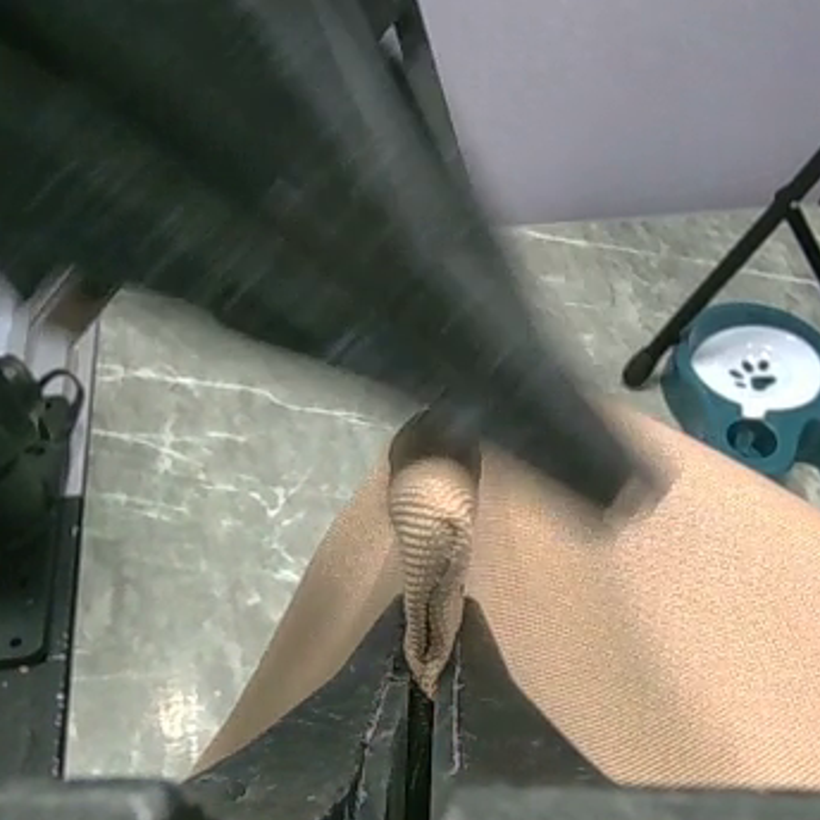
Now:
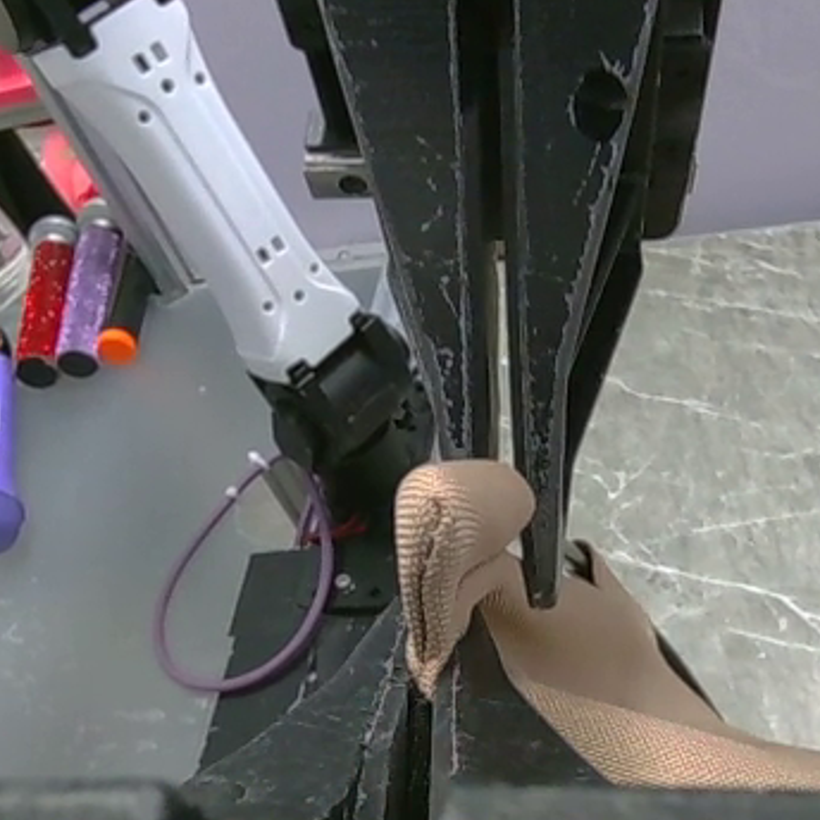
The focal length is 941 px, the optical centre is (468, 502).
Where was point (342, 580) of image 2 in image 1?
out of view
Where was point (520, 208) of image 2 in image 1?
moved
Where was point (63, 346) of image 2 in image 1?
out of view
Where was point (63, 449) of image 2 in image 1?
out of view
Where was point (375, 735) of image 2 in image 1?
on the gripper
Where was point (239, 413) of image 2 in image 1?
out of view
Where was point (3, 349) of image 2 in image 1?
out of view
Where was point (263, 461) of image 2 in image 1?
out of view
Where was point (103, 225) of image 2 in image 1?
out of view
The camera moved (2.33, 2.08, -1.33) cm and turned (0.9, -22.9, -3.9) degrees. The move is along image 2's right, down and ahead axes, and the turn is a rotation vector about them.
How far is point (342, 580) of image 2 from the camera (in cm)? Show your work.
In image 1: out of view, so can't triangulate
Depth ≈ 60.7 cm
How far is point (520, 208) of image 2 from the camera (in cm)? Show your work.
In image 1: it moved, so can't triangulate
Depth ≈ 13.7 cm
